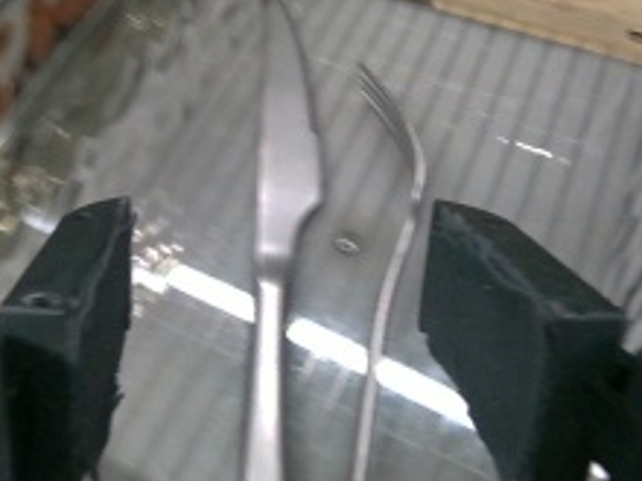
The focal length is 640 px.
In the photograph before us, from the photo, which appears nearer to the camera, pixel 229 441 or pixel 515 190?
pixel 229 441

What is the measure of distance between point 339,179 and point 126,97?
0.256 ft

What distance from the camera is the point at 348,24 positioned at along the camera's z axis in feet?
0.84

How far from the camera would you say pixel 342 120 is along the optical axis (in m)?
0.23

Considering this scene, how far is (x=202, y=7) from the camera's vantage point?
231 millimetres

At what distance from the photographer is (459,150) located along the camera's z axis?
9.10 inches

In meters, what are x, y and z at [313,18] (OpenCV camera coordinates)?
(-0.003, -0.091, 0.258)

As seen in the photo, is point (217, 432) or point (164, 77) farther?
point (164, 77)

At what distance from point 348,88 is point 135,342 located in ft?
0.40

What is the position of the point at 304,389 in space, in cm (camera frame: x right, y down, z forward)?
(-0.5, 4.4, 19.2)

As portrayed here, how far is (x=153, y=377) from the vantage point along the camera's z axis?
190mm

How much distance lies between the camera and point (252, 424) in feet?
0.61

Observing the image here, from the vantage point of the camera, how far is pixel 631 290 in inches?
7.14

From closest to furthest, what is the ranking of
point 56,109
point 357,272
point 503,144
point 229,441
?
point 56,109, point 229,441, point 357,272, point 503,144

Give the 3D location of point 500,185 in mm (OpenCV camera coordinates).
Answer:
(59, -19, 226)

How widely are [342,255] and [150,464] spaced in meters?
0.09

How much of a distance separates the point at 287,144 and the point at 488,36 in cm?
9.3

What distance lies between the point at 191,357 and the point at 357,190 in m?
0.08

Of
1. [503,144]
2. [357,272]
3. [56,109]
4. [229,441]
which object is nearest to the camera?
[56,109]

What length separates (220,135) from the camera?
0.23m

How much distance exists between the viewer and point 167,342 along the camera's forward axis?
19.5 cm

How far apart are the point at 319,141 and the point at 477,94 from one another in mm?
61

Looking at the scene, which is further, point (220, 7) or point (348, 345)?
point (220, 7)
